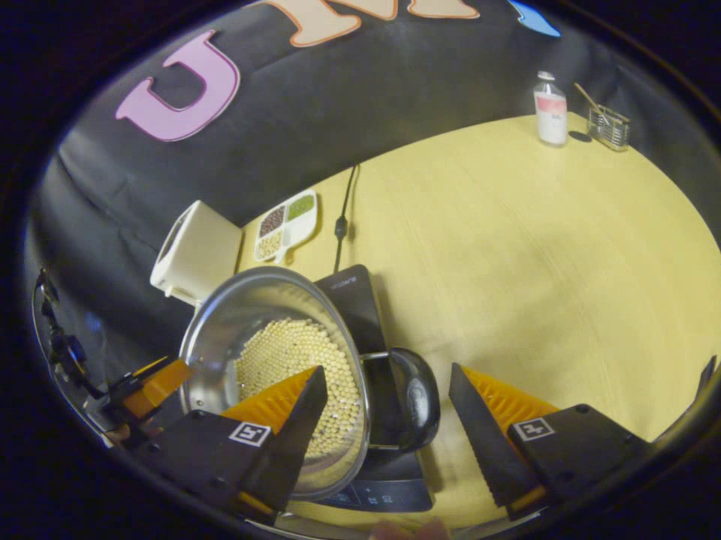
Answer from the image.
- the spot at pixel (405, 108) depth value (cm): 37.6
- Euclidean the spot at pixel (285, 109)–the spot at pixel (568, 328) (cm): 57.5
- the spot at pixel (420, 120) observed depth (cm): 40.9
- the spot at pixel (235, 259) depth value (cm): 48.6
- distance camera to the spot at pixel (294, 160) (cm): 45.4
- the spot at pixel (254, 278) depth estimate (cm): 24.2
